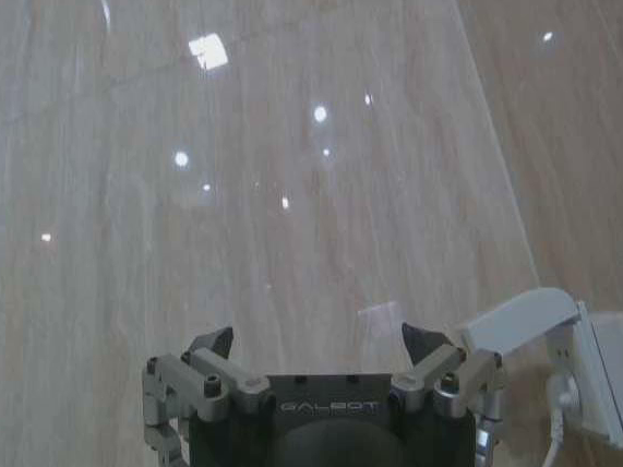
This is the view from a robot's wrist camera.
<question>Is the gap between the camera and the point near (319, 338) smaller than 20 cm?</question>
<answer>No.</answer>
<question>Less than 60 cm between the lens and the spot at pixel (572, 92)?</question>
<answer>Yes.</answer>
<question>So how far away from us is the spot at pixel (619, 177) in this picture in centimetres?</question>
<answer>32.8</answer>
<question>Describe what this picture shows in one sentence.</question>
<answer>A dark grey robot gripper is seen over a shiny, beige, streaked tiled surface with bright light reflections, with a white object and a white cable at the lower right.</answer>
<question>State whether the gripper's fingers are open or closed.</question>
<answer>Open</answer>
